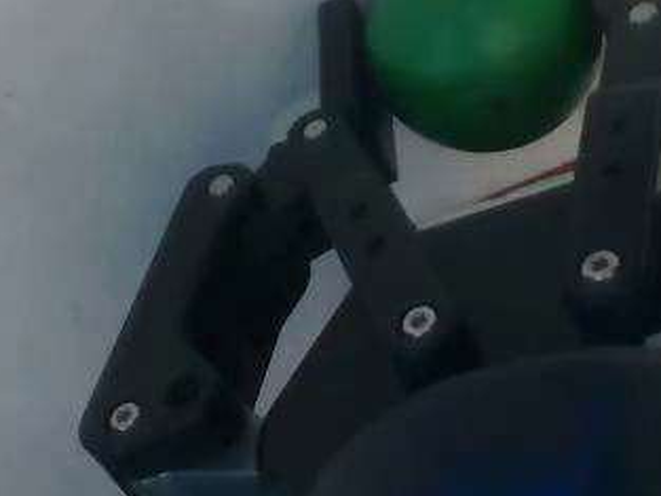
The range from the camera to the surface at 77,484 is 0.357 m.
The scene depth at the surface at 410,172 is 0.293 m.
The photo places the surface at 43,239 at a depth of 0.299 m.
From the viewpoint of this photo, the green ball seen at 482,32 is 0.232 m away.
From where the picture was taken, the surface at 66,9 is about 0.260 m away.
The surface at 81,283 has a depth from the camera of 0.309 m.
